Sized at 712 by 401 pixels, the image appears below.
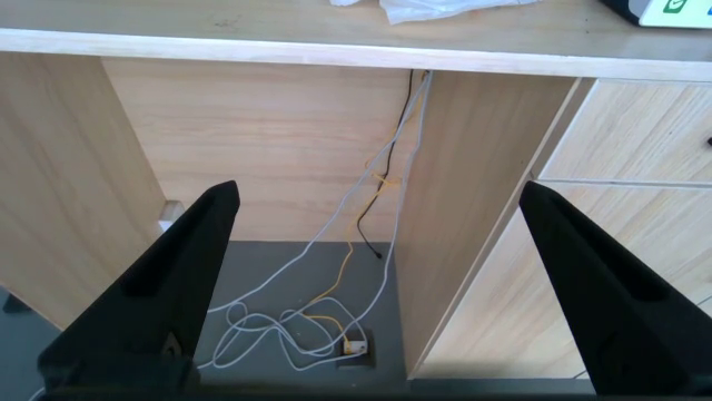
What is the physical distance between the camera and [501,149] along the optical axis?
514mm

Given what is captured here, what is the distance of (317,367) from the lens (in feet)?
3.55

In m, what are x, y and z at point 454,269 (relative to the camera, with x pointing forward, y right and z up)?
(0.693, 0.176, -0.116)

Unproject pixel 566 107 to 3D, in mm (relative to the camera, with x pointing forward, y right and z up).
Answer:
(362, 199, 94)

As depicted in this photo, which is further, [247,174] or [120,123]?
[247,174]

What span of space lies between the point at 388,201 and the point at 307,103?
0.41 metres

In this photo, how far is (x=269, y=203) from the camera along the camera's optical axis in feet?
3.89

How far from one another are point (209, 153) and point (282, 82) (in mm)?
308

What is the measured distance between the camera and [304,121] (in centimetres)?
95.9

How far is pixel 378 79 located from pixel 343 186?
35.9 cm

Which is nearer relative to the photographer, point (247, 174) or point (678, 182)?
point (678, 182)

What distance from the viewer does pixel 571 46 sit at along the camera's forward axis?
0.31 meters

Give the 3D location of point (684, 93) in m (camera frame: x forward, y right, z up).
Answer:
(0.323, 0.276, 0.095)

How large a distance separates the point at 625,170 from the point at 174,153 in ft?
3.32

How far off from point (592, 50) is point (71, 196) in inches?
34.99

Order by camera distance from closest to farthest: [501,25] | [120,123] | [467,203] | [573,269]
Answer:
1. [573,269]
2. [501,25]
3. [467,203]
4. [120,123]

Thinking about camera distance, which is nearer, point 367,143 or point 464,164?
point 464,164

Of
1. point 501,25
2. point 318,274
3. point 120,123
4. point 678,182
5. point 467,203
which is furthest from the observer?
point 318,274

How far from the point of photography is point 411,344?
3.387 feet

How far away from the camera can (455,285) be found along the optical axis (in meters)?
0.69

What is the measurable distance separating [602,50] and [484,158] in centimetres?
26.8

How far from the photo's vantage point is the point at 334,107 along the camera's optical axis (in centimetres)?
92.7

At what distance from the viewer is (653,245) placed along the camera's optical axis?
19.79 inches
